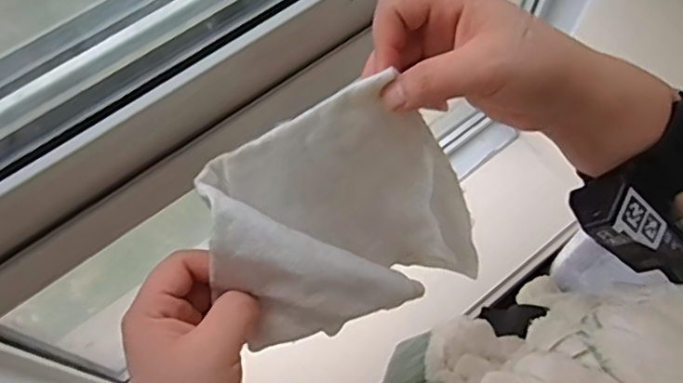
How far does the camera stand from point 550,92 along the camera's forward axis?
0.307 metres

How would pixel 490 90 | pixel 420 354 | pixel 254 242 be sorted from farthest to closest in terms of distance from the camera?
pixel 420 354 > pixel 254 242 > pixel 490 90

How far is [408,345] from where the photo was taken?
577 millimetres

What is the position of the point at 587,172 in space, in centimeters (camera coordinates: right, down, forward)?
(14.6, -1.1, 35.8)

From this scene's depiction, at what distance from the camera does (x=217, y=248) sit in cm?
32.1

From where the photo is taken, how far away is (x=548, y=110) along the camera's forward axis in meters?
0.317

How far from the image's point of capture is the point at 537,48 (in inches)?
11.68

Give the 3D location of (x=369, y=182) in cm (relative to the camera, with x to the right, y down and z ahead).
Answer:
(1.7, -0.5, 35.4)

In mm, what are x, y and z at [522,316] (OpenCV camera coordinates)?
(156, 108, 519)

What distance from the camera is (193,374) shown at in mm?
299

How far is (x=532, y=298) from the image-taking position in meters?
0.522

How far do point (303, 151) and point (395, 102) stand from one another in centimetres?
5.9

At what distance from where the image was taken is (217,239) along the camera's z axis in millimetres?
321

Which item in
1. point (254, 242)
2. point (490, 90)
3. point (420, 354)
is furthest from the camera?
point (420, 354)

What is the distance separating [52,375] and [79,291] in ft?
0.810

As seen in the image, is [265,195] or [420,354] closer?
[265,195]

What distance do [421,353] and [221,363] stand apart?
268 millimetres

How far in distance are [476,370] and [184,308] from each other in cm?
22.0

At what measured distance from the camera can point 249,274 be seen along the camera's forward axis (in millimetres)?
331

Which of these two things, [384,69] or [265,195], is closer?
[384,69]

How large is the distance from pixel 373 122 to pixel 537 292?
0.912 ft

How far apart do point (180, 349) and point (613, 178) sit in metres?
0.241

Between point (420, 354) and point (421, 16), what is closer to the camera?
point (421, 16)
